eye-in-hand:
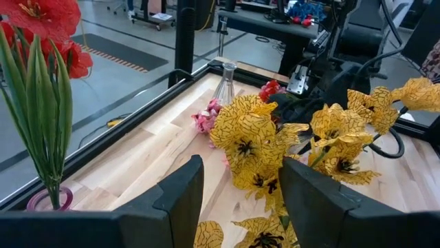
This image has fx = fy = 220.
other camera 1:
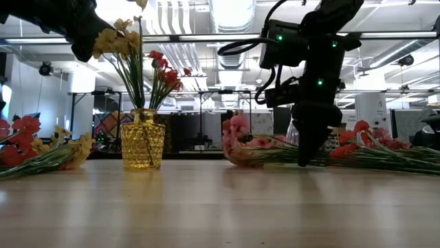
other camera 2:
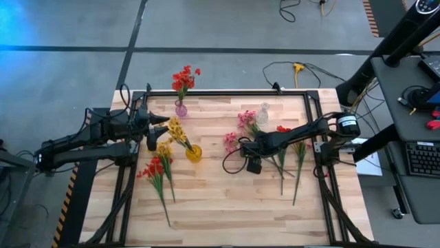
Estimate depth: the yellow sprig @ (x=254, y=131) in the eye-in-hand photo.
11.0cm
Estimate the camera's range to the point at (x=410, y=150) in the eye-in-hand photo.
60.9cm
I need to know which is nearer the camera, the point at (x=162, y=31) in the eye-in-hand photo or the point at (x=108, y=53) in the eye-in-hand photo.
the point at (x=108, y=53) in the eye-in-hand photo
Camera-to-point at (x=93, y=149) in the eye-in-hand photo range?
41.7cm
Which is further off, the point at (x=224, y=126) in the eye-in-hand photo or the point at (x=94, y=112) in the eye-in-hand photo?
the point at (x=94, y=112) in the eye-in-hand photo
